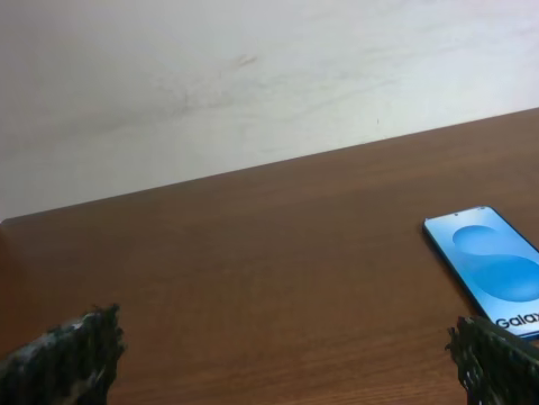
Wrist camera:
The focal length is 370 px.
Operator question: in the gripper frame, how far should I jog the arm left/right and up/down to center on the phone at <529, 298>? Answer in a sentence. It's 0.182 m to the right and 0.116 m down.
